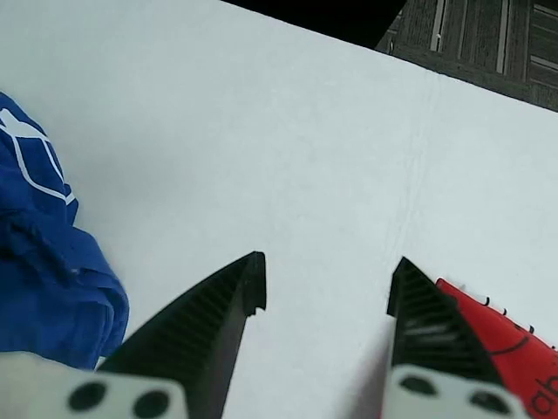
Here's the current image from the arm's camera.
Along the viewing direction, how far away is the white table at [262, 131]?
about 13.1 in
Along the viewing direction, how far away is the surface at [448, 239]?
about 12.8 in
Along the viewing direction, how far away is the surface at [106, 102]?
about 12.9 in
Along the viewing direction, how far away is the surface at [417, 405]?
about 2.8 in
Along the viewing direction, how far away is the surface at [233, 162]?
about 12.7 in
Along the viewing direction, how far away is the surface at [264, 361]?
about 11.3 in
